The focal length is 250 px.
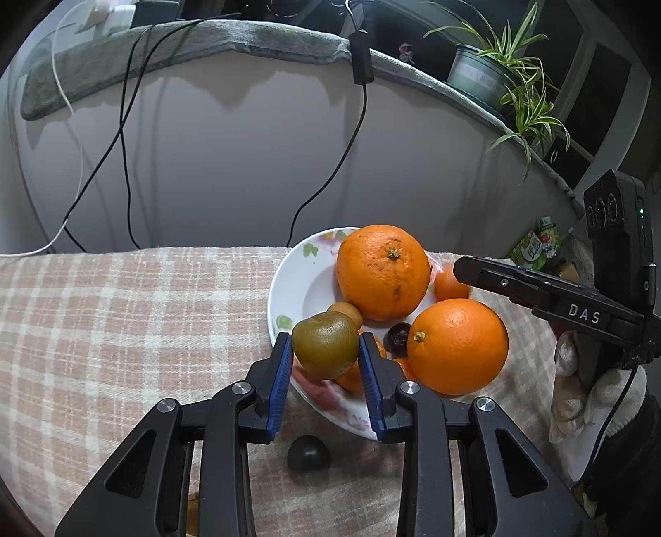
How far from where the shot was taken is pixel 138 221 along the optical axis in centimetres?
30.1

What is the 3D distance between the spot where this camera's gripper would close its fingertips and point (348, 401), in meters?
0.04

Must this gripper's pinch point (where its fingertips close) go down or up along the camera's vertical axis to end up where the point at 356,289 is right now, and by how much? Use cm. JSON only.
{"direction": "up", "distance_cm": 2.5}

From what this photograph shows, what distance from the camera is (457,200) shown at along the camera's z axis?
1.447 ft

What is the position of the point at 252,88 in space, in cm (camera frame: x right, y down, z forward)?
(-8.1, -20.6, 21.7)

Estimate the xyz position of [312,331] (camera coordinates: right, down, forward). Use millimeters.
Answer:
(-6, 25, 111)

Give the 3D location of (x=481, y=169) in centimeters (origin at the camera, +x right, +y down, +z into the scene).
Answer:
(29.3, -19.8, 38.6)

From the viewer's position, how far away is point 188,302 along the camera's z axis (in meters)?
0.17

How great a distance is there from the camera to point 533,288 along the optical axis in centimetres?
10.7

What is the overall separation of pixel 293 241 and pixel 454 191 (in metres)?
0.31

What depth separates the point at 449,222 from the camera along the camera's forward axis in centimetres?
49.0

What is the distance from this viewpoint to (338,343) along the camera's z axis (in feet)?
0.35

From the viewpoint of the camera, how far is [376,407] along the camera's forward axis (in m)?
0.07

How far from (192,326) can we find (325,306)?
0.323 ft

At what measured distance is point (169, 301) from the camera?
0.16m

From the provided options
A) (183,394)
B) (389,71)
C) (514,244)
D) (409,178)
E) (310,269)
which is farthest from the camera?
(514,244)

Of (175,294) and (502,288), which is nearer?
(502,288)

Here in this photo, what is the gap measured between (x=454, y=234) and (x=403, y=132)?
1.024 ft

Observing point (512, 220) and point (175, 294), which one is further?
point (512, 220)

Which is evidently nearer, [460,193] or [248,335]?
[248,335]

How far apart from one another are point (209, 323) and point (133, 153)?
0.25 meters

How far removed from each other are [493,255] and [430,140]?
51.7 cm

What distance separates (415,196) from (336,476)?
16.48 inches

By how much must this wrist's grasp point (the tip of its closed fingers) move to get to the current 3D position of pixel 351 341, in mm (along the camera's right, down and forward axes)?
(12, -5, -19)

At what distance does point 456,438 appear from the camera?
2.50 inches

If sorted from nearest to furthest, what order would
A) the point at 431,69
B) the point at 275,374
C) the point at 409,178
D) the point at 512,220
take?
the point at 275,374
the point at 409,178
the point at 431,69
the point at 512,220

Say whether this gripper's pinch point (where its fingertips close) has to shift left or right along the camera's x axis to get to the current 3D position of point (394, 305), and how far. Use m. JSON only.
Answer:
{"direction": "right", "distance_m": 0.046}
